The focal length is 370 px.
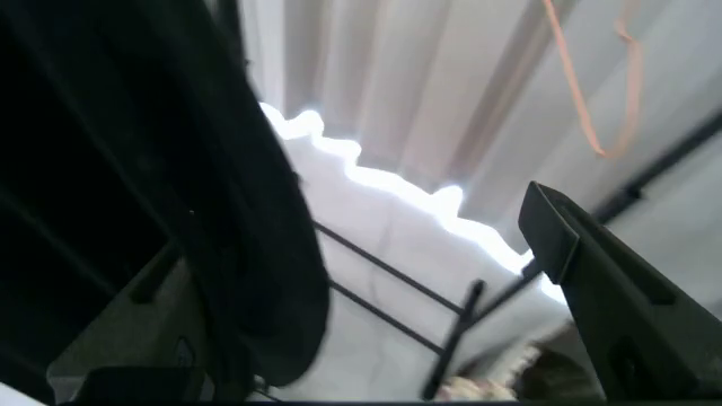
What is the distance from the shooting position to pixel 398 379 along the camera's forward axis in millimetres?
997

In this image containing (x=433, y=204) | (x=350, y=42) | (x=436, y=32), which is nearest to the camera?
(x=436, y=32)

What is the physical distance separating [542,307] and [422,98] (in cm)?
76.3

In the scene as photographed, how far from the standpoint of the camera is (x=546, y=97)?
90.1 centimetres

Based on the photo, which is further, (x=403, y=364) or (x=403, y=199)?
(x=403, y=199)

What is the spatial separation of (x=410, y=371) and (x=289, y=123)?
987 millimetres

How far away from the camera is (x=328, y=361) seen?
3.295 ft

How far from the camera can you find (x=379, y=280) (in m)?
1.146

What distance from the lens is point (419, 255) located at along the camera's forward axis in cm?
121.2

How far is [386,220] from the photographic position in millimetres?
1268

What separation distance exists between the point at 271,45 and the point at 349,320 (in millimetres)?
949

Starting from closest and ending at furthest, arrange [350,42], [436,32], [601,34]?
1. [601,34]
2. [436,32]
3. [350,42]

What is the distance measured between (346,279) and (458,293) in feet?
1.169

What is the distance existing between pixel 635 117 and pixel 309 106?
102.7cm

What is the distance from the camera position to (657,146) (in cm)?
84.2

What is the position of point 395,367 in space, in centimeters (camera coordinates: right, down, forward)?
(10.3, 45.8, 101.4)

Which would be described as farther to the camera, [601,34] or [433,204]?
[433,204]

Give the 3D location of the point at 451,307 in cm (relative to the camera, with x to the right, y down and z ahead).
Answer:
(28.7, 32.0, 111.7)

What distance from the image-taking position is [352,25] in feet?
3.532

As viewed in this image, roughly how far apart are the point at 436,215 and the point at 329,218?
374 mm

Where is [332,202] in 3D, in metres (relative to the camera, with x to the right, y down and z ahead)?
(-0.092, -0.003, 1.285)

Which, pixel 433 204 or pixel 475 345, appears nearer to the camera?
pixel 475 345

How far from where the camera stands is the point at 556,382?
3.100 feet
